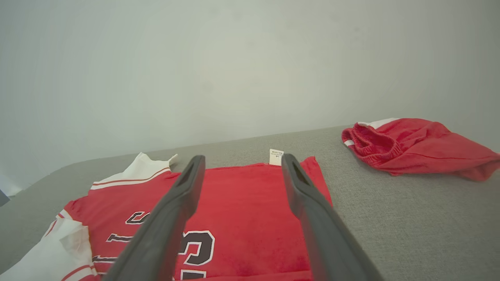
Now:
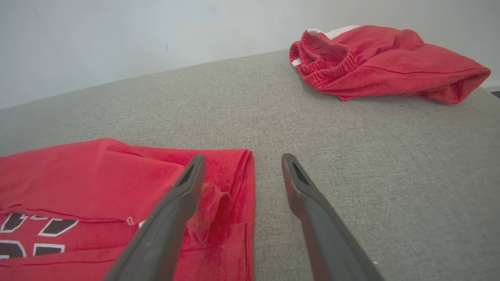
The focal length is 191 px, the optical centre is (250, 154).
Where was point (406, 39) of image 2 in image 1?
[435, 129]
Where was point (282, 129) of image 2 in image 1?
[350, 195]
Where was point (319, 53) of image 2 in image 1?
[369, 139]
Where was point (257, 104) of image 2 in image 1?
[325, 175]
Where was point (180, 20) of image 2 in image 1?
[246, 103]
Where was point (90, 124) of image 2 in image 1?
hidden
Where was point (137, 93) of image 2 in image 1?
[225, 159]
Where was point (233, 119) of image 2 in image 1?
hidden
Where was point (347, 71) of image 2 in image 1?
[395, 156]
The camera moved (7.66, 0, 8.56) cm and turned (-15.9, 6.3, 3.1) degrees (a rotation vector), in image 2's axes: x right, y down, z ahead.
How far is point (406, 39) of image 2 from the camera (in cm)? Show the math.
In image 1: (435, 129)
Lens distortion: too large to triangulate
Depth ≈ 22.8 cm
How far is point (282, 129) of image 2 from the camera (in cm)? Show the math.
In image 1: (350, 195)
Lens distortion: small
Without the rotation = (350, 195) rotated by (15.9, -6.3, -3.1) degrees = (324, 136)
Shift in x = 324 − 282 = 42 px
Pixels from centre = 324 − 250 = 74 px
Depth = (focal length × move right − pixels from centre × move ahead) ÷ shift = (191 × 7.66 − 74 × 8.56) ÷ 42 = (1463.06 − 633.44) ÷ 42 = 829.62 ÷ 42 = 19.8 cm
